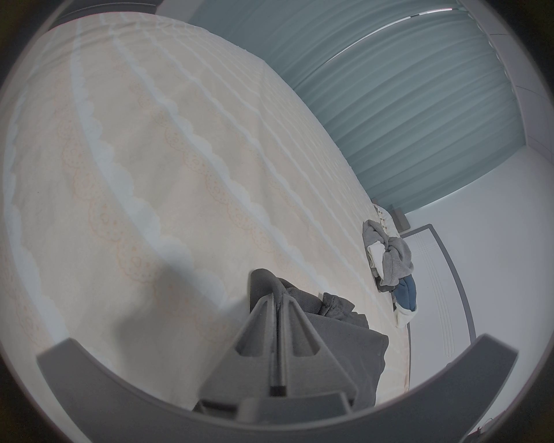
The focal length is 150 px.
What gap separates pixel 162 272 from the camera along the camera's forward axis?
6.8 cm

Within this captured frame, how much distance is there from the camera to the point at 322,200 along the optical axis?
27.1cm

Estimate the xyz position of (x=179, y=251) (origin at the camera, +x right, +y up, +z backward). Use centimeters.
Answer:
(-5.8, -1.8, -7.9)

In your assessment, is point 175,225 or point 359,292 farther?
point 359,292

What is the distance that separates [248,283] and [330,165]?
0.469 metres

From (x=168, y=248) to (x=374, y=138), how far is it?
156.5 centimetres

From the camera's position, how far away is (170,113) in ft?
0.339

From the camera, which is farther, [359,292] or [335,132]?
[335,132]

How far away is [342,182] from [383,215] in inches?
34.18

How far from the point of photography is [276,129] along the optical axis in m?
0.255

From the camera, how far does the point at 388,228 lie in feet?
3.042

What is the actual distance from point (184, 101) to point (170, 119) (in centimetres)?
4.2

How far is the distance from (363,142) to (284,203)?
141.4 centimetres

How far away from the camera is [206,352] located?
64 millimetres

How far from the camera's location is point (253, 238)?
0.405 feet

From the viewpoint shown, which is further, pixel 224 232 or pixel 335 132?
pixel 335 132

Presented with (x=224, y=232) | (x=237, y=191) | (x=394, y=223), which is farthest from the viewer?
(x=394, y=223)

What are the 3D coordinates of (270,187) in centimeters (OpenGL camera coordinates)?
(-0.6, 3.9, -16.8)

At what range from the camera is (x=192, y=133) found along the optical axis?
114 mm

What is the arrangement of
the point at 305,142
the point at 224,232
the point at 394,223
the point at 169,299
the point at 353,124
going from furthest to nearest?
the point at 394,223, the point at 353,124, the point at 305,142, the point at 224,232, the point at 169,299

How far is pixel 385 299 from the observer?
1.305ft

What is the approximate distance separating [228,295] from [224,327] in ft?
0.068

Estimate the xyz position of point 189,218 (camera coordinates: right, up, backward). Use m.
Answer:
(-0.058, 0.002, -0.091)
